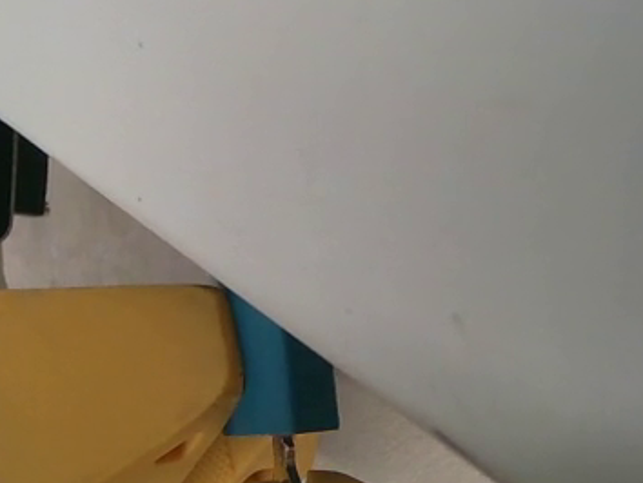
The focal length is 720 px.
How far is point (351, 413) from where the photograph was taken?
6.84 inches

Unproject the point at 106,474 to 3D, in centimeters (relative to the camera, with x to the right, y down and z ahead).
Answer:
(-2.6, 2.8, 8.4)

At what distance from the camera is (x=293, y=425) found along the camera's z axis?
94 mm

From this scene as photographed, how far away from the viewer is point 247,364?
96 mm

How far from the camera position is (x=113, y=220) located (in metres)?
0.262

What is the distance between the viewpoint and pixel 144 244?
246mm

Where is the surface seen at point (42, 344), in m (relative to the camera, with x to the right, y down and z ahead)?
(-0.034, 0.013, 0.086)

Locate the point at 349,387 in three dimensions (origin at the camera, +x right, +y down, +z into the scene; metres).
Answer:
(0.007, 0.035, 0.173)

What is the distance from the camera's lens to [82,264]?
293 millimetres

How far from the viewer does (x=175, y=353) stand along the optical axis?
9.2 centimetres

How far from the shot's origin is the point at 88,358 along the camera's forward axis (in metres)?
0.087

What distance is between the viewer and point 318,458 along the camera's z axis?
18.6 centimetres
